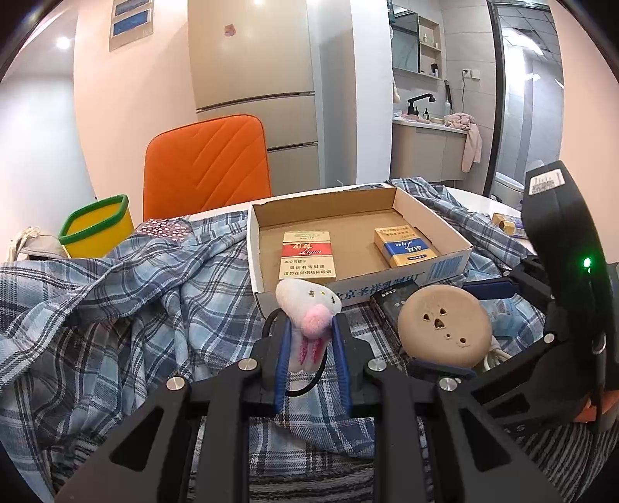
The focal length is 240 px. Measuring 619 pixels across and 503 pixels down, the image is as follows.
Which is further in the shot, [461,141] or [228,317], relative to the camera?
[461,141]

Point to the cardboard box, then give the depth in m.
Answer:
(449,267), 0.230 m

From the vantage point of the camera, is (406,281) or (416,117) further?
(416,117)

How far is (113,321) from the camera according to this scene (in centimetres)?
18.0

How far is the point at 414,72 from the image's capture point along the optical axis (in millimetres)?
1291

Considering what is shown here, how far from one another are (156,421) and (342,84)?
146.8cm

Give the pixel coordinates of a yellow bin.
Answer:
(97, 228)

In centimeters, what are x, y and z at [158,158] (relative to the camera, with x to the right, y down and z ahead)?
(-37.2, -24.8, 46.7)

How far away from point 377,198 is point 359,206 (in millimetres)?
34

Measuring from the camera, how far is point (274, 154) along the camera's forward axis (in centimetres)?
98.9

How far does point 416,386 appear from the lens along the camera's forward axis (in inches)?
2.63

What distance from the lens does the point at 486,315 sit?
5.93 inches

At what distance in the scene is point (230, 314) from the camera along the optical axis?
22.9 cm

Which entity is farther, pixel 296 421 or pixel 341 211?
pixel 341 211

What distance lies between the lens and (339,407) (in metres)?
0.14

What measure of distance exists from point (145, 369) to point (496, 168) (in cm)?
228.2

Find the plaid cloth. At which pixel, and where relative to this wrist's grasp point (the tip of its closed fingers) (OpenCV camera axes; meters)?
(135, 310), offset (-0.162, 0.014, 0.047)

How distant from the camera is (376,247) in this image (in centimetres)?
30.2

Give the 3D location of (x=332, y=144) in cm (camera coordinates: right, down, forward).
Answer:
(16.0, -74.1, 142.4)

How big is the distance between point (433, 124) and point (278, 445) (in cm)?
170.8
